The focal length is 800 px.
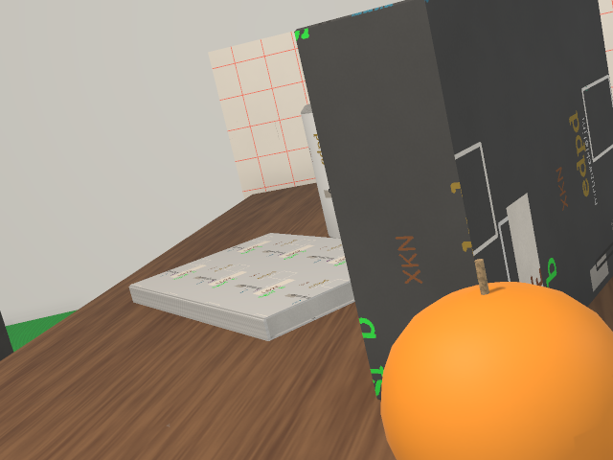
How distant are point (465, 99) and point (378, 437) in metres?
0.132

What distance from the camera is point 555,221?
0.359 m

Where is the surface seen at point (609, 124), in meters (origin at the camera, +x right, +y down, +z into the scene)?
(0.163, -0.057, 0.430)

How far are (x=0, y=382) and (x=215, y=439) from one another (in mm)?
205

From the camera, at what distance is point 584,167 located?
395 millimetres

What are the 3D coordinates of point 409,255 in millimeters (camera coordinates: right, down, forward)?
(40, 10, 310)

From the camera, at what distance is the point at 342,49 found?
0.299 meters

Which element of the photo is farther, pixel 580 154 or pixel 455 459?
pixel 580 154

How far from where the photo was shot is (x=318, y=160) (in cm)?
62.2

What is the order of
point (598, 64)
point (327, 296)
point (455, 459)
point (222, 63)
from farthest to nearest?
1. point (222, 63)
2. point (327, 296)
3. point (598, 64)
4. point (455, 459)

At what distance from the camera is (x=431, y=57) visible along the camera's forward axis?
0.280m

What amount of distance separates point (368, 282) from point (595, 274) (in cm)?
13.9

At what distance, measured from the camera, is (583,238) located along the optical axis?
388 mm

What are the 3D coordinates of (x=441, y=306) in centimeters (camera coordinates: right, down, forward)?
(4.0, 2.2, 23.6)

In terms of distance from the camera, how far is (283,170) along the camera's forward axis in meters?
0.978

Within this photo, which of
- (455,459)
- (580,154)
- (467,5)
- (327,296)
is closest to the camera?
(455,459)

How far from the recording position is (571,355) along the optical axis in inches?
8.23

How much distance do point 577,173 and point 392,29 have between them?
148mm

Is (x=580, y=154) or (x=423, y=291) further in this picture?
(x=580, y=154)

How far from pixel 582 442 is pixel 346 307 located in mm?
274

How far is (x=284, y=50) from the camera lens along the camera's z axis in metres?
0.938

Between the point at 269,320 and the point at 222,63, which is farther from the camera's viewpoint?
the point at 222,63

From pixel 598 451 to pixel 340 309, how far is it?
27.3 centimetres
